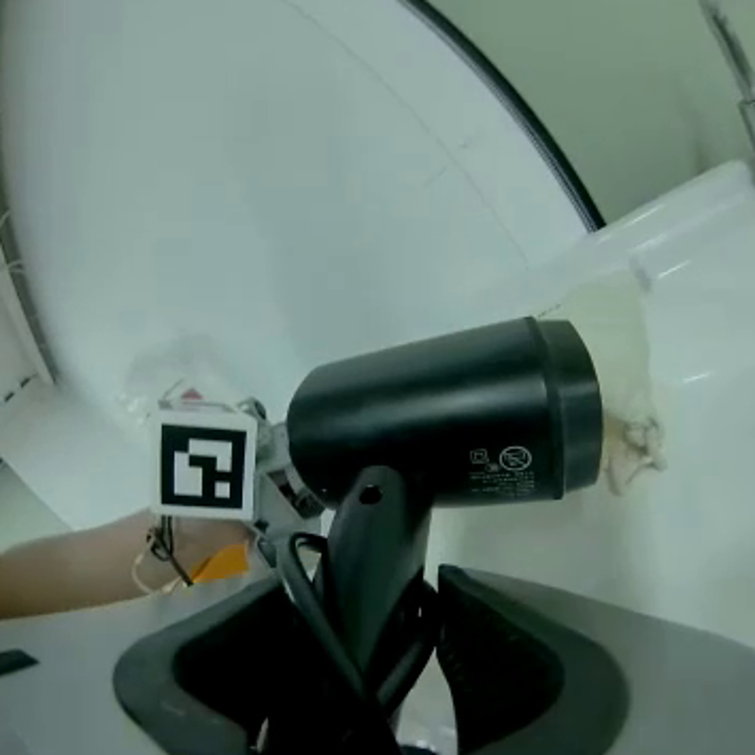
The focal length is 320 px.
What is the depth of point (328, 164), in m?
0.439
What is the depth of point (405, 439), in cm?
11.4
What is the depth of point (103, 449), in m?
1.242
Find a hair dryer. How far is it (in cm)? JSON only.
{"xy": [447, 424], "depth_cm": 10.9}
